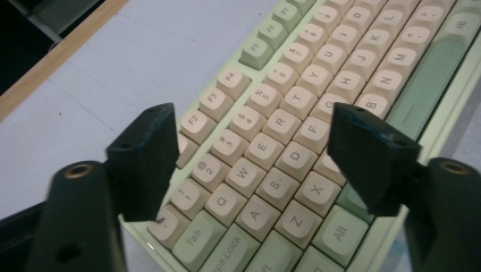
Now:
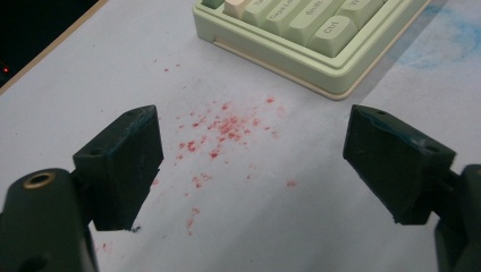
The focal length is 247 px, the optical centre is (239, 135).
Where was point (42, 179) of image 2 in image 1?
on the gripper
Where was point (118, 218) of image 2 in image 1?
on the gripper
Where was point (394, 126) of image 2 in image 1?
on the gripper
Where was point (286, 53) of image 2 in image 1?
out of view
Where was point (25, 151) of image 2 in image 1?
out of view
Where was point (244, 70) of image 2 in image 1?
out of view
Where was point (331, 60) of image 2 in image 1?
out of view
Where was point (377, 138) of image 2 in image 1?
on the gripper
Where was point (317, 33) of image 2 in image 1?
out of view
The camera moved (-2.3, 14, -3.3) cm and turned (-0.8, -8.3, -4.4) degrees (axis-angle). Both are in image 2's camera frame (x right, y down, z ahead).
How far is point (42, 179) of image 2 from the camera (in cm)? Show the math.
Same point in image 1: it moves with the camera, so can't triangulate
Depth by eye ≈ 6.7 cm
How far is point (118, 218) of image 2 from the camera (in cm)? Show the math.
Same point in image 1: it moves with the camera, so can't triangulate
Depth by eye ≈ 7.3 cm
